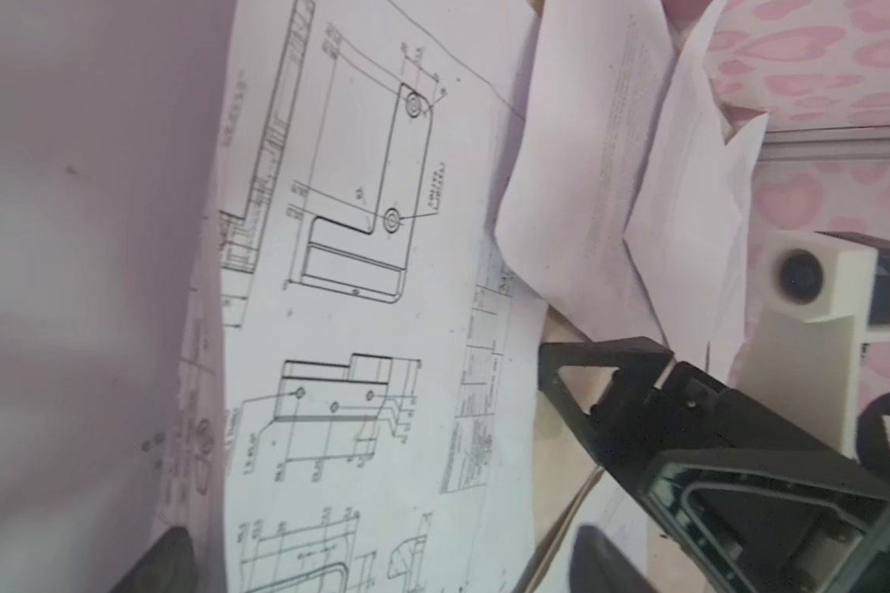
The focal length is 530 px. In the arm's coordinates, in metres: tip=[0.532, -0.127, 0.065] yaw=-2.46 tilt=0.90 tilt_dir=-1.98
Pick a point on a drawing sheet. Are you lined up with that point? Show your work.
Drawing sheet: at (379, 316)
Going straight down, the gripper lands at: (224, 469)
Offset right in the picture: about 0.056 m
Offset up in the picture: about 0.026 m
Picture right, in the arm's axes = (cos(yaw), sin(yaw)) = (cos(-2.46), sin(-2.46)) = (-0.777, -0.630)
Picture up, in the arm's axes = (-sin(yaw), cos(yaw)) = (0.630, -0.777)
Move = offset right * picture right + offset up * picture up = 0.056 * (-0.777, -0.630) + 0.026 * (0.630, -0.777) = (-0.027, -0.055) m
Target = tip + move = (0.532, -0.127) + (-0.027, -0.055) = (0.505, -0.182) m
Length of the move = sqrt((-0.027)^2 + (-0.055)^2) = 0.061 m
Lined up (within 0.02 m)? 0.061 >= 0.02, so no
